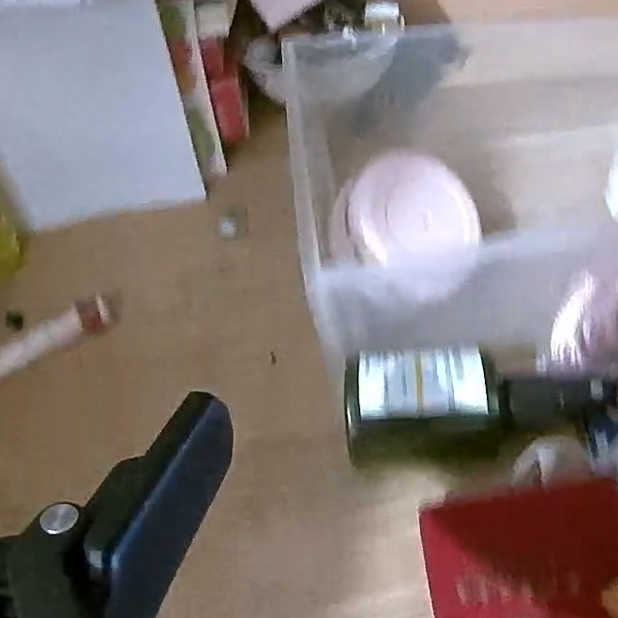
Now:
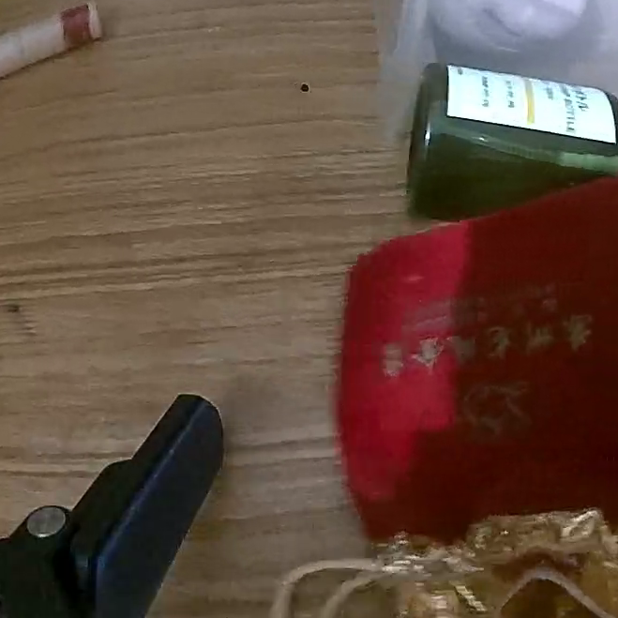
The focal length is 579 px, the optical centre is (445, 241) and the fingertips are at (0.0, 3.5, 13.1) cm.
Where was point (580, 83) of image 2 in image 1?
[464, 340]
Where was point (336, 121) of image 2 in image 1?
[301, 388]
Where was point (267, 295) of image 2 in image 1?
[274, 535]
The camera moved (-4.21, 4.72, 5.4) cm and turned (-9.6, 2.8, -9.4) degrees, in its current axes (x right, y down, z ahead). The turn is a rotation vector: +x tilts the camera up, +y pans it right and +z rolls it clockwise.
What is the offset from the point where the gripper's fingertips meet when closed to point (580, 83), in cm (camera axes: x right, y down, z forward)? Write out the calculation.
Match in image 1: (464, 340)
Lens distortion: small
Without the rotation = (464, 340) rotated by (9.6, -2.8, 9.4) degrees = (427, 242)
Shift in y = 242 - 83 = 159 px
Pixels from centre = 242 - 241 = 1 px
Depth = (focal length * move down - pixels from centre * move ahead) / shift = (579 * 4.72 - 1 * 5.4) / 159 = (2732.88 - 5.4) / 159 = 2727.48 / 159 = 17.2 cm
Right of the camera ≈ 4.2 cm
Down from the camera ≈ -4.9 cm
Offset = (right, down, depth) - fingertips = (4.2, -4.9, 17.2) - (0.0, 3.5, 13.1) = (4.2, -8.4, 4.1) cm
Would the fingertips close on that exact spot? no
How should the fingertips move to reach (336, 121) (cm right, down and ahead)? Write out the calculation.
Match in image 1: (301, 388)
Lens distortion: small
Without the rotation = (301, 388) rotated by (9.6, -2.8, 9.4) degrees = (260, 263)
Shift in y = 263 - 121 = 142 px
Pixels from centre = 263 - 241 = 22 px
Depth = (focal length * move down - pixels from centre * move ahead) / shift = (579 * 4.72 - 22 * 5.4) / 142 = (2732.88 - 118.8) / 142 = 2614.08 / 142 = 18.4 cm
Right of the camera ≈ -3.6 cm
Down from the camera ≈ -3.9 cm
Offset = (right, down, depth) - fingertips = (-3.6, -3.9, 18.4) - (0.0, 3.5, 13.1) = (-3.6, -7.4, 5.3) cm
Would the fingertips close on that exact spot? no
